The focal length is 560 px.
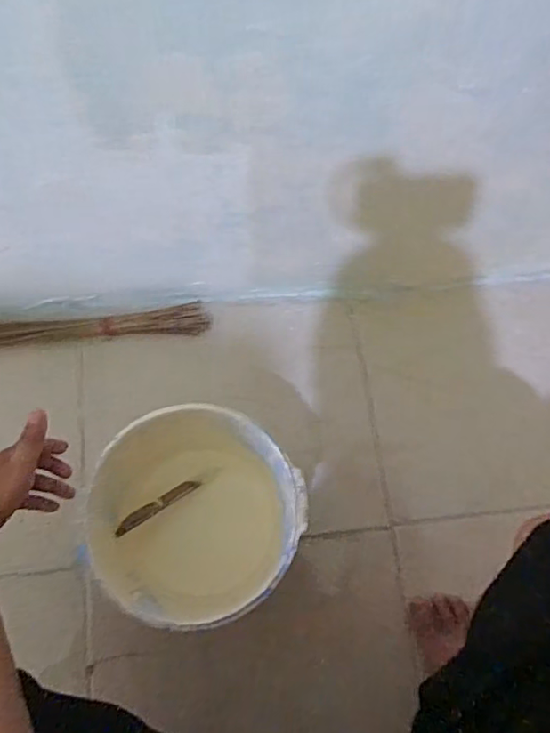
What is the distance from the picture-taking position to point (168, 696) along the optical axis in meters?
0.710

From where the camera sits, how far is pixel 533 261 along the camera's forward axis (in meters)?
0.787

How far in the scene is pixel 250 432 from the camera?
1.885 ft

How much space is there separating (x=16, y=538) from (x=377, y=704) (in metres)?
0.487

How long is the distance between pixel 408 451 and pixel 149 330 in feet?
1.294

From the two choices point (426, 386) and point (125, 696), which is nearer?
point (125, 696)

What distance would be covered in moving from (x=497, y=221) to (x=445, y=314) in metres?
0.168

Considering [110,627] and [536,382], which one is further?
[536,382]

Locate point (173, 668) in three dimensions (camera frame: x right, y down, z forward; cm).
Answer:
(-12.9, 38.7, 71.9)

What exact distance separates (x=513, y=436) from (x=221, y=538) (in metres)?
0.424

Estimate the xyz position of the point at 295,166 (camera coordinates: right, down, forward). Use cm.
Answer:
(2.1, -20.1, 56.6)

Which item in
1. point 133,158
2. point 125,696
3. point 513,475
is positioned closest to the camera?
point 133,158

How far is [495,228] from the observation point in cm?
70.5

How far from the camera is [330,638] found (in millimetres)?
728

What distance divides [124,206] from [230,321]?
21.9 centimetres

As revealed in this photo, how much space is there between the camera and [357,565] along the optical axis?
28.94 inches

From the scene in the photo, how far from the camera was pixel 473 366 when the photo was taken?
0.807 metres

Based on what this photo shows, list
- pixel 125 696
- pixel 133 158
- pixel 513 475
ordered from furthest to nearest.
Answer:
1. pixel 513 475
2. pixel 125 696
3. pixel 133 158

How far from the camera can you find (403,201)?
627 millimetres

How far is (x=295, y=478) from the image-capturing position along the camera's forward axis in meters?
0.559

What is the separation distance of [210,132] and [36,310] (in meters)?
0.433

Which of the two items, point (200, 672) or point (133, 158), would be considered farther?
point (200, 672)

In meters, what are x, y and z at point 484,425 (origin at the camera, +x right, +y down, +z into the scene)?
(0.294, 0.083, 0.789)
